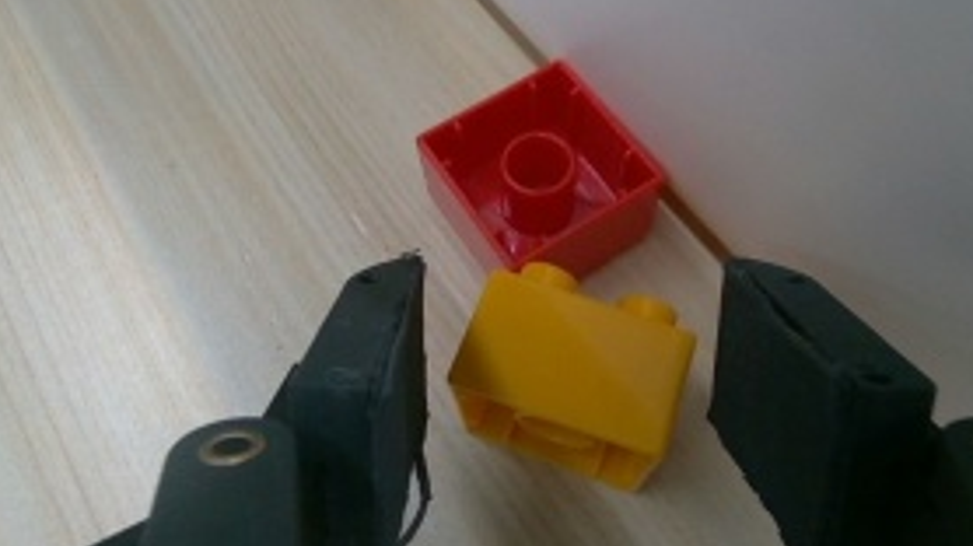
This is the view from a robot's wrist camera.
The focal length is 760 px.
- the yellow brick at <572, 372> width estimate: 1.2 in
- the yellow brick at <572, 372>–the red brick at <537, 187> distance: 1.7 in
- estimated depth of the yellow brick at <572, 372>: 4.2 in
